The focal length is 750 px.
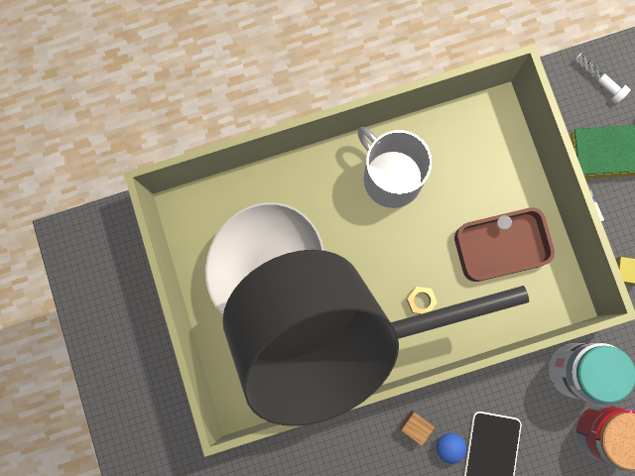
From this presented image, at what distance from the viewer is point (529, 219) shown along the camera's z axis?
1.128 metres

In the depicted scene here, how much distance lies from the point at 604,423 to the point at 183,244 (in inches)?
25.57

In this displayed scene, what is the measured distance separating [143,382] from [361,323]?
1.142 ft

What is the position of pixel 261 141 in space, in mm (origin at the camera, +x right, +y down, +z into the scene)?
(-79, -137, 1058)

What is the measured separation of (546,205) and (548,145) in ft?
0.320

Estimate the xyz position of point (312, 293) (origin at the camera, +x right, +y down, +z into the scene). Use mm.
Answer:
(-6, 64, 872)

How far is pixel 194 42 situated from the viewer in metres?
2.054

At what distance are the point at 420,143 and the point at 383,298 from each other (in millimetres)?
240

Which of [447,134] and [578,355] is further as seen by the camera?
[447,134]

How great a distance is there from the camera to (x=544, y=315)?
3.644 feet

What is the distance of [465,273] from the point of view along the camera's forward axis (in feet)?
3.626

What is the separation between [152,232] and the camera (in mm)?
1052

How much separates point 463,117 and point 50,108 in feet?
4.303

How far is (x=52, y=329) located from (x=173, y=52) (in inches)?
32.00

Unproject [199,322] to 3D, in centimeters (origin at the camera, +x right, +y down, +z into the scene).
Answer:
(-17.6, 12.7, 112.3)

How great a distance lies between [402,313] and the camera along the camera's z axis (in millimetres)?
1117

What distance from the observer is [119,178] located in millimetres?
2007

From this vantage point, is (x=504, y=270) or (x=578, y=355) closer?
(x=578, y=355)

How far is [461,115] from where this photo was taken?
1155 millimetres

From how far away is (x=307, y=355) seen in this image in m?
1.051
